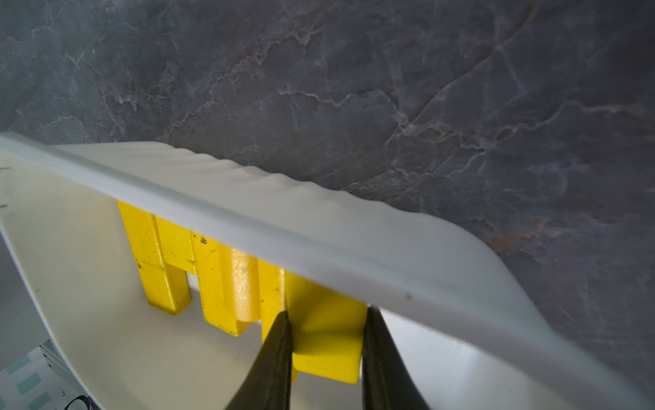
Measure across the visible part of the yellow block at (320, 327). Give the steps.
Actual size ≈ 2.7 cm
Edges: (291, 324), (363, 333)
Apparent size = sqrt((363 - 291)^2 + (333 - 324)^2) = 73 px
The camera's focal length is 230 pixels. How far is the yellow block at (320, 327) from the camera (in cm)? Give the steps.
Depth = focal length * actual size / apparent size = 230 * 2.7 / 73 = 8.5 cm
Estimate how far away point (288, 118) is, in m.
0.108
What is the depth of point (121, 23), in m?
0.132
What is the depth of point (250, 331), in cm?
16.8
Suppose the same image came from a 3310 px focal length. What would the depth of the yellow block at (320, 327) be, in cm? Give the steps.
Depth = focal length * actual size / apparent size = 3310 * 2.7 / 73 = 122.4 cm
